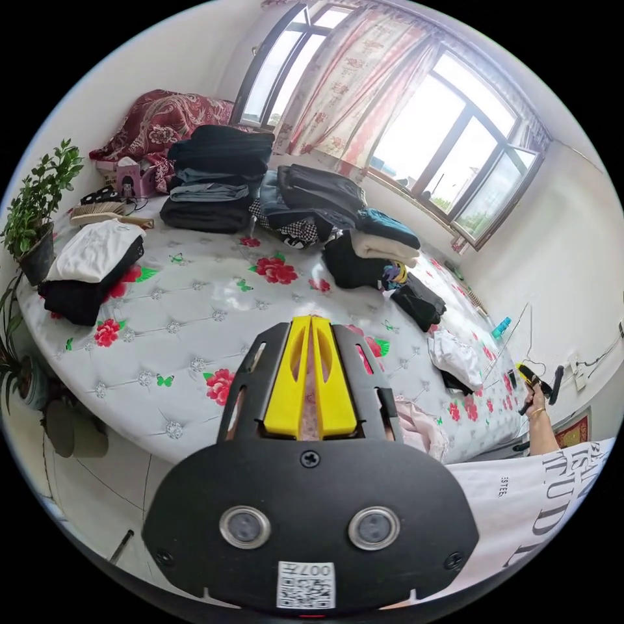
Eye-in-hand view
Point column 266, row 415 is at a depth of 6 cm.
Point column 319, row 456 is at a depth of 5 cm.
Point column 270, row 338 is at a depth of 10 cm.
